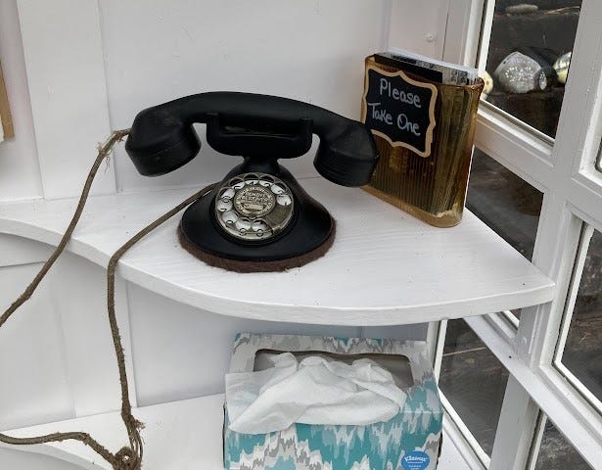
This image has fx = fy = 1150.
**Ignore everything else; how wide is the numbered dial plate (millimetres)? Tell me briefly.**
Somewhere near 74 mm.

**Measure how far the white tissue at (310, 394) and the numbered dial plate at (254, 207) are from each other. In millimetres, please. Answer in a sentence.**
It comes to 196 mm.

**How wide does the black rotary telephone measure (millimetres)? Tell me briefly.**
Maybe 228 mm.

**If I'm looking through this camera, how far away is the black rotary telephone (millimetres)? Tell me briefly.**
Somewhere near 1090 mm.

